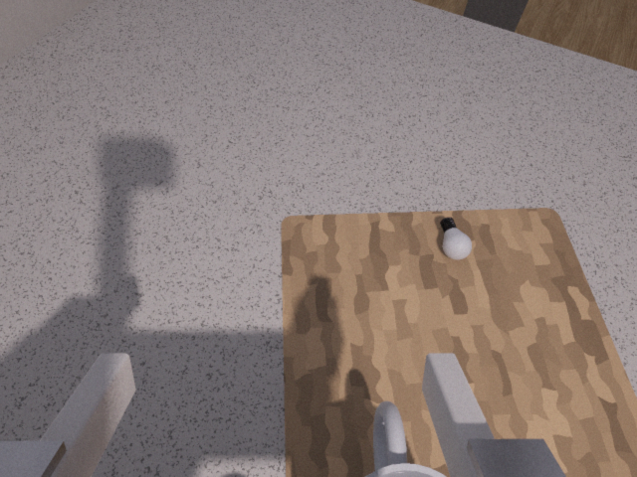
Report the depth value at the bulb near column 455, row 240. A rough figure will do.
36 centimetres
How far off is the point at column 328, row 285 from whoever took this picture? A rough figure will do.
36 centimetres
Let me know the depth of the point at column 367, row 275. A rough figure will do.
37 centimetres
